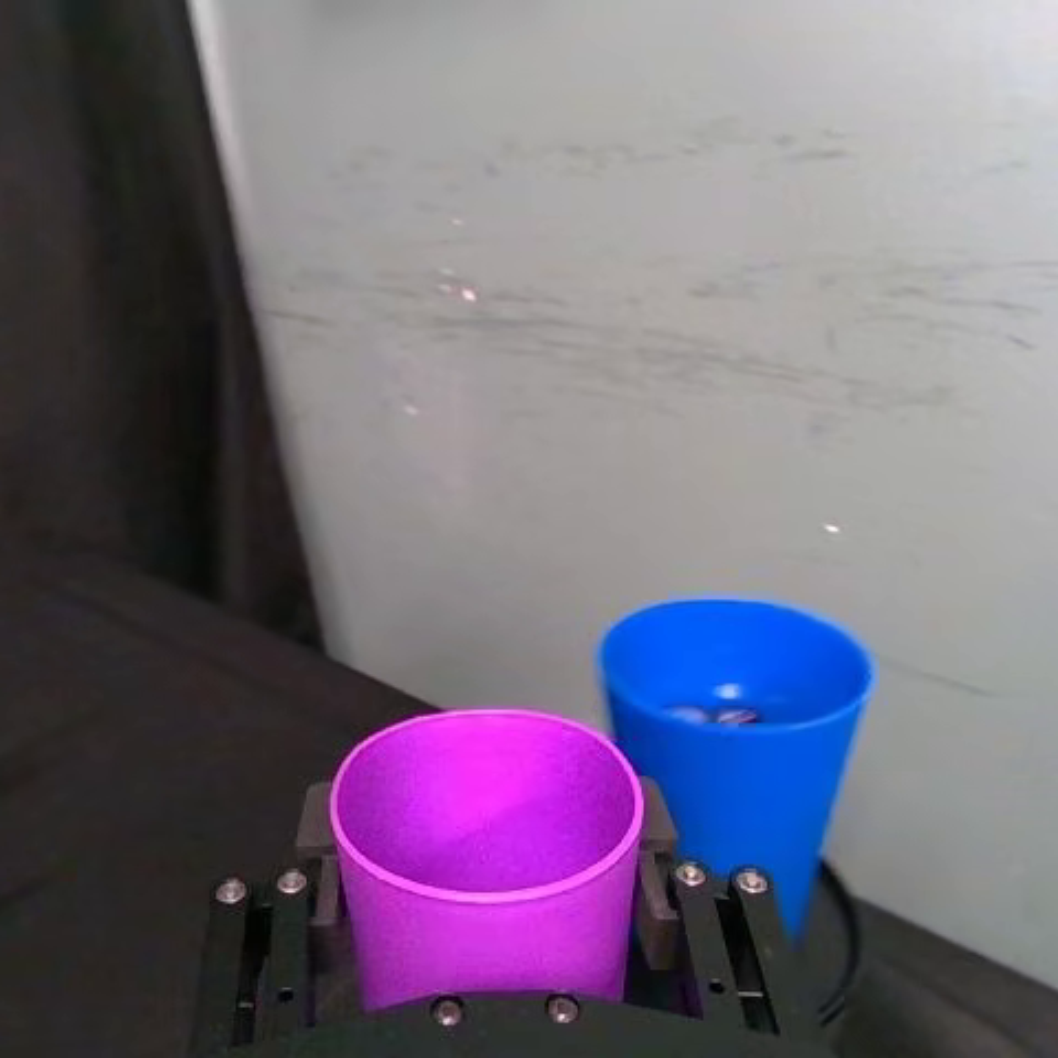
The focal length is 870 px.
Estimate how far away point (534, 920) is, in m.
0.120
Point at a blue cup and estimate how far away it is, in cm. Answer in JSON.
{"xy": [752, 787], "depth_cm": 18.8}
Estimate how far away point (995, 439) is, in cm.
49.5
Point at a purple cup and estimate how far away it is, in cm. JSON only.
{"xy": [488, 825], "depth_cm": 16.8}
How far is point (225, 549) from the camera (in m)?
0.957
